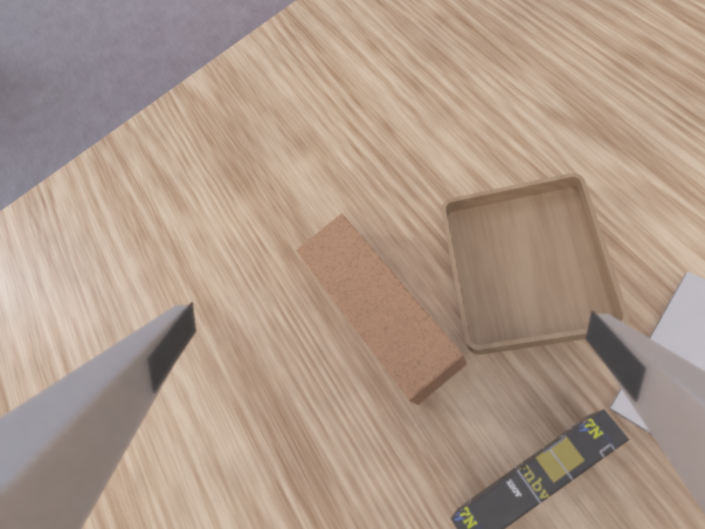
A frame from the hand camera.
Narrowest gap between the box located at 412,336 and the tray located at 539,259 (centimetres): 0.6
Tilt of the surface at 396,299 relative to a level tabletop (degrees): 0
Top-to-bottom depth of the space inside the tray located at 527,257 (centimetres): 1.2
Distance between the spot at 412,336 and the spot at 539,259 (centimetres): 8.1
